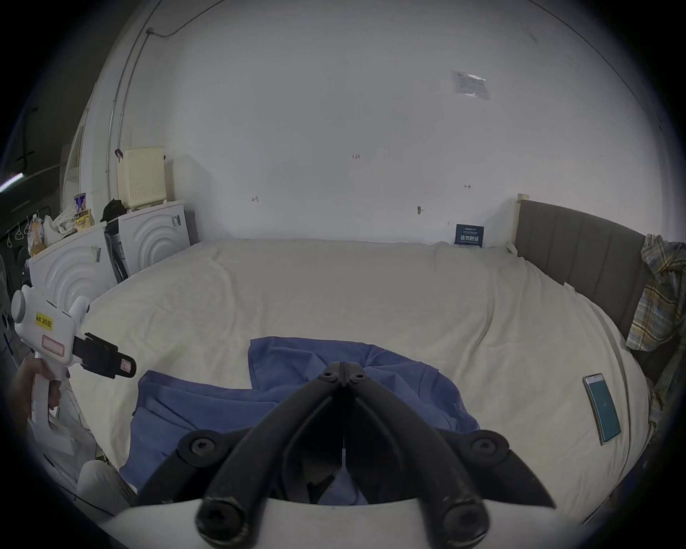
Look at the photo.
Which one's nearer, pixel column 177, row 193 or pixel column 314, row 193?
pixel column 314, row 193

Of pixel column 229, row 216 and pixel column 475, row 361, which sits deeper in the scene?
pixel column 229, row 216

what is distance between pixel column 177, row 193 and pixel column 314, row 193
50 in

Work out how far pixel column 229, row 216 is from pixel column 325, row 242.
31 in

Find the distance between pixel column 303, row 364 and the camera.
12 in

